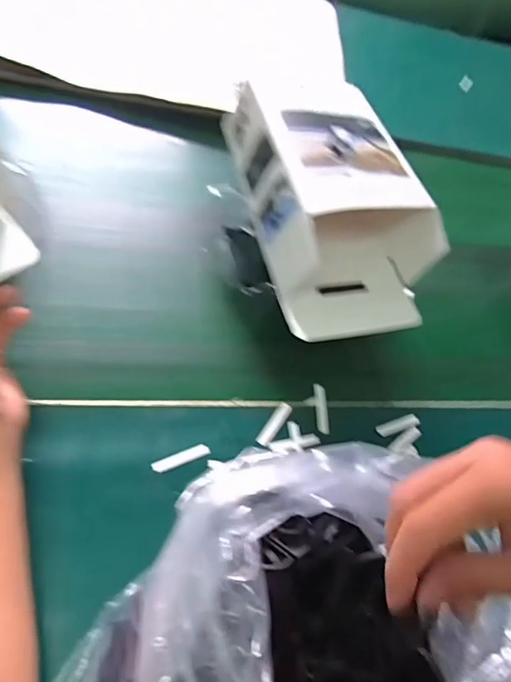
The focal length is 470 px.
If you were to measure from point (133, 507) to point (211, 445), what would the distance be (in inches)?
3.08

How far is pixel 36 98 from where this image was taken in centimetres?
52.3

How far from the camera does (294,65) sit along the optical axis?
693 mm

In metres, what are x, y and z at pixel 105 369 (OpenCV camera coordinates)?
(-0.149, 0.028, 0.467)

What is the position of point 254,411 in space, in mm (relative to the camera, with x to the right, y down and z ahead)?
(-1, 64, 427)

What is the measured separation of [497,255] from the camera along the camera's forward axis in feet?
2.476

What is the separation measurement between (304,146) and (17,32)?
421 millimetres

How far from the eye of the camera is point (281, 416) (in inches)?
16.81

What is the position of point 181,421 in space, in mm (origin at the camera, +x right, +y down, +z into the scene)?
(-64, 69, 402)

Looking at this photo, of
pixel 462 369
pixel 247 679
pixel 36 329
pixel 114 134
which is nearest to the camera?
pixel 247 679

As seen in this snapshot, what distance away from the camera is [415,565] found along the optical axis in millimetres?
211

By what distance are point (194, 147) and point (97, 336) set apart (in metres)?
0.266

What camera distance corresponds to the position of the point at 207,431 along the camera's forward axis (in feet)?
1.339

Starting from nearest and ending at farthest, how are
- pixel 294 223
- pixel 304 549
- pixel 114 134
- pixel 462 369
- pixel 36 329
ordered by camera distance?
pixel 304 549, pixel 294 223, pixel 36 329, pixel 114 134, pixel 462 369

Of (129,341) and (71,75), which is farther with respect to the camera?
(71,75)

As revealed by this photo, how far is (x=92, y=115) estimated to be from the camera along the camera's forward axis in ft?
1.789

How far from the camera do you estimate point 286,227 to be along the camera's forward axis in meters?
0.402

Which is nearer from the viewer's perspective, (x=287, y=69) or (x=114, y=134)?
(x=114, y=134)

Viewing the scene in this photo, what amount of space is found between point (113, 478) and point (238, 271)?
230mm

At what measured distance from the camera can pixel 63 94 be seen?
0.540 m

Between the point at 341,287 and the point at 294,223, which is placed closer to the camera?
the point at 294,223

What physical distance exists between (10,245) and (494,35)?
169.5 cm

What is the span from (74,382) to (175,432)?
0.415 feet
